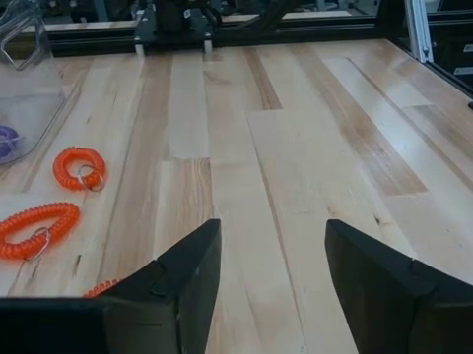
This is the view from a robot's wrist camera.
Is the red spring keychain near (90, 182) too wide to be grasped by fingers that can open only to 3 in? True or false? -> False.
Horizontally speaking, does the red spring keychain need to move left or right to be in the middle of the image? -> Right.
